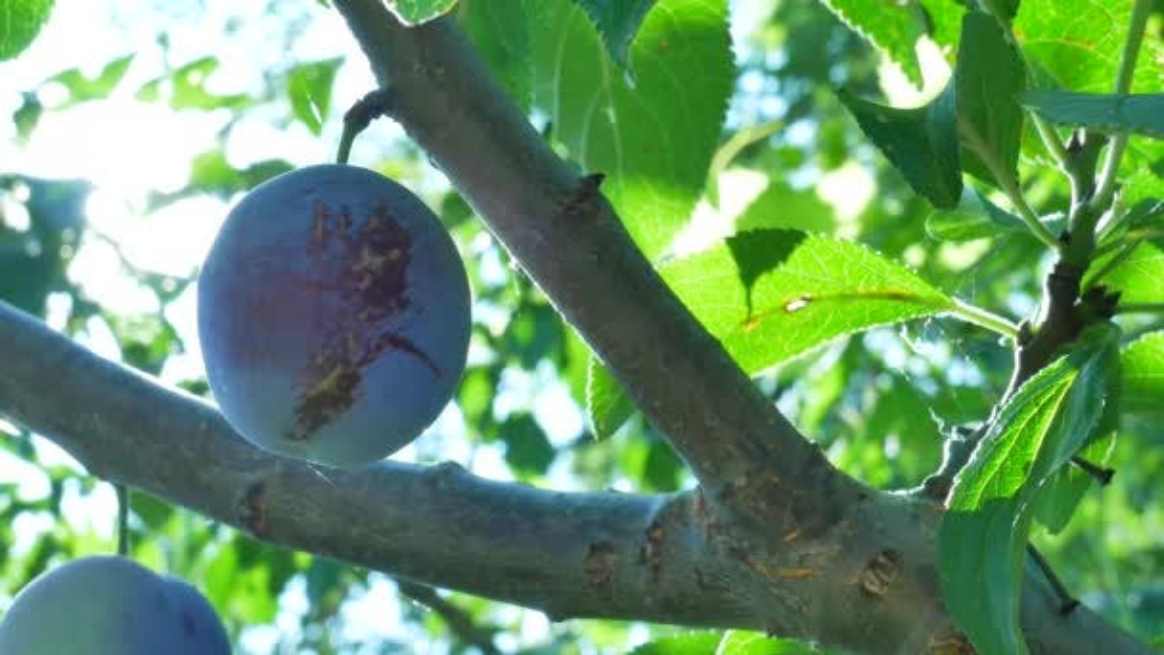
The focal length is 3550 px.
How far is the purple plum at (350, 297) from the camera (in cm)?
53.2
